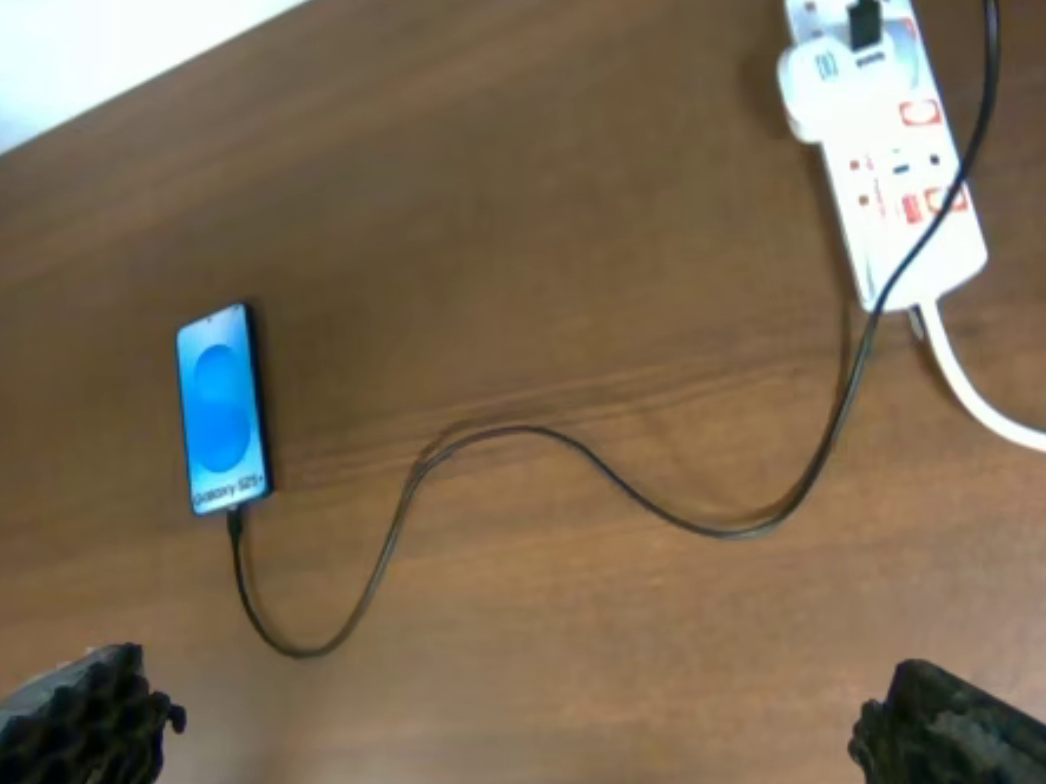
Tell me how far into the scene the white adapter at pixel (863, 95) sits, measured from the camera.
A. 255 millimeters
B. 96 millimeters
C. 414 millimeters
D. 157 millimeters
C. 414 millimeters
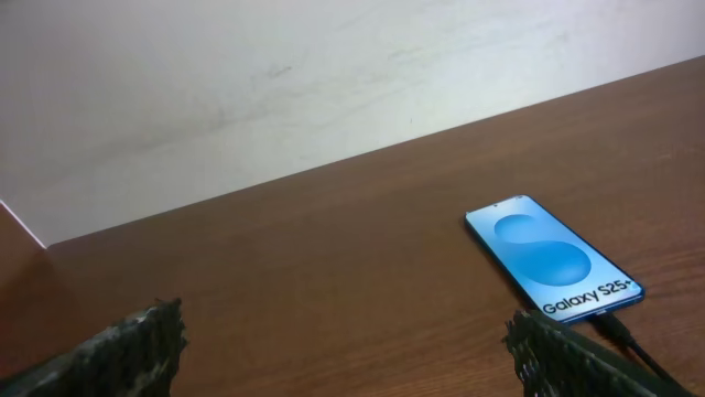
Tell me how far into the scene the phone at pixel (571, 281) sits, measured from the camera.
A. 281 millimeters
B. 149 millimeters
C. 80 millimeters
A. 281 millimeters
